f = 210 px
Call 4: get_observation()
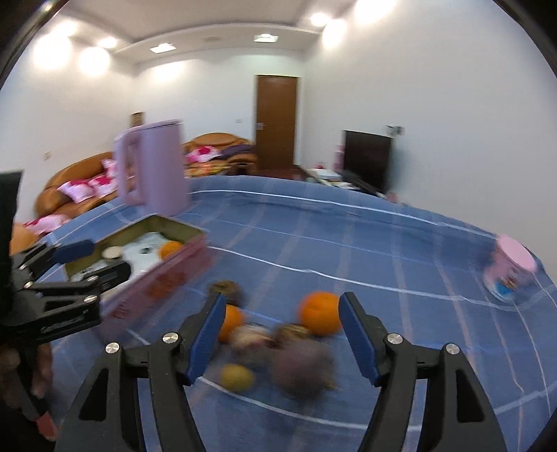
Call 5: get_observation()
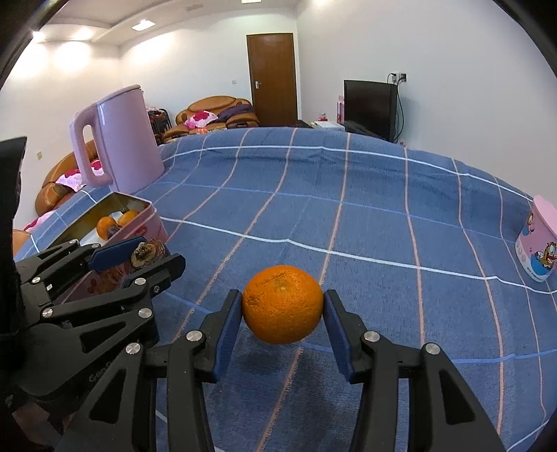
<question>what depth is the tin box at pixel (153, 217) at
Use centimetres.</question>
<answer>19.9</answer>
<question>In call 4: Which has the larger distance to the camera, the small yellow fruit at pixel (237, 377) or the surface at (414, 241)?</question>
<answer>surface at (414, 241)</answer>
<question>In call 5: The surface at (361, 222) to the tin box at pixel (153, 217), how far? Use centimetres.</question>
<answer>22.6</answer>
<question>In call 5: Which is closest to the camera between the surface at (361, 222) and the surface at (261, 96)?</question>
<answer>surface at (361, 222)</answer>
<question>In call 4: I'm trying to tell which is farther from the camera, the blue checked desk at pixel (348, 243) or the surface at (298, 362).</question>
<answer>blue checked desk at pixel (348, 243)</answer>
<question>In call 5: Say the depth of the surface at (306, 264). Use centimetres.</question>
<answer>18.5</answer>
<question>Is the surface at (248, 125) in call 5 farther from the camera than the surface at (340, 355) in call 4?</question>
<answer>yep</answer>
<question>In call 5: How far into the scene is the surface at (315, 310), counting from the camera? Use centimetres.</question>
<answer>10.3</answer>
